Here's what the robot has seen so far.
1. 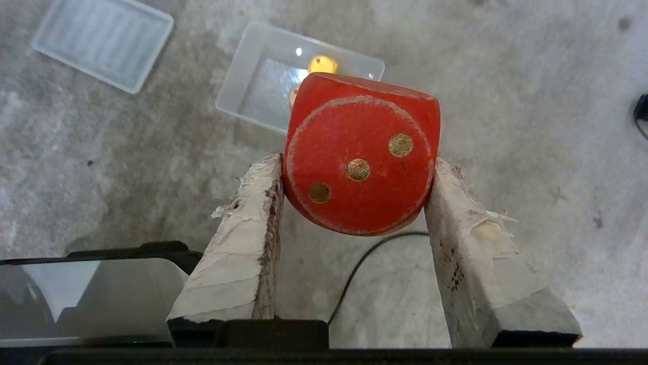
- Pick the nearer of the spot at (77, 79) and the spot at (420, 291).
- the spot at (420, 291)
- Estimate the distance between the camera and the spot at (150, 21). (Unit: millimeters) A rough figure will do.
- about 683 millimetres
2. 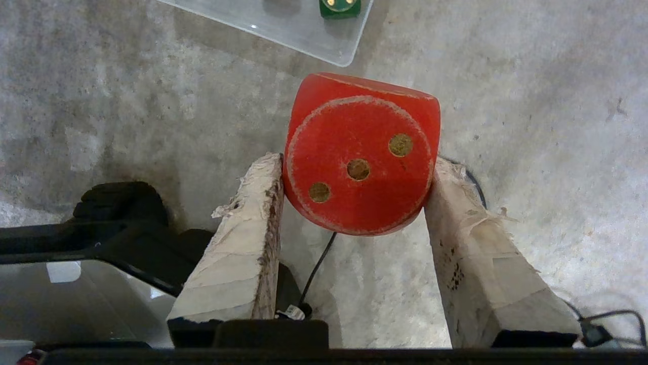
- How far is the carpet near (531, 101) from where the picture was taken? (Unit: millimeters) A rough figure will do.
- about 454 millimetres
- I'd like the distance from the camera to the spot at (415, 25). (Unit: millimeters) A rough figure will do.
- about 428 millimetres
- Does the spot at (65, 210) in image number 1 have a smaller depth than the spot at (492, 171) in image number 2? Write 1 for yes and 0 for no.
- 0
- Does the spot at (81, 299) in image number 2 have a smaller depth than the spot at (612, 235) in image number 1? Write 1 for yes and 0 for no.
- 1
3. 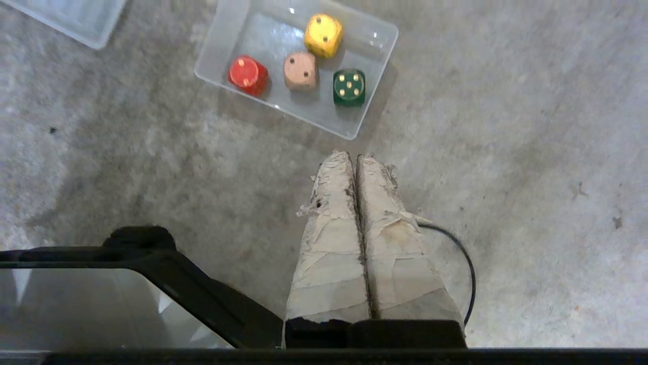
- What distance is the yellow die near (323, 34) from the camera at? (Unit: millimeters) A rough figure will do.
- about 493 millimetres
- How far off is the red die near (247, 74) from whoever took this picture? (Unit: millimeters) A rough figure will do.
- about 505 millimetres
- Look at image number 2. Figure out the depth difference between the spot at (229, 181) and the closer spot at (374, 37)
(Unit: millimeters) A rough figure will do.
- about 83 millimetres
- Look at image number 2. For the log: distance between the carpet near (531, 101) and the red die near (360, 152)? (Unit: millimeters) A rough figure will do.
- about 446 millimetres
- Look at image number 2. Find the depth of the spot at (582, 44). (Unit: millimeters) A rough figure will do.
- about 427 millimetres
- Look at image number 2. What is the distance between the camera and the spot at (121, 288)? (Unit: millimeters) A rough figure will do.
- about 293 millimetres
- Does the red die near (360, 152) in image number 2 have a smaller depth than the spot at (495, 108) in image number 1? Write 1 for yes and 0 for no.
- 1
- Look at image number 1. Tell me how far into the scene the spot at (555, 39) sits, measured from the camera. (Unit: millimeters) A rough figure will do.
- about 619 millimetres
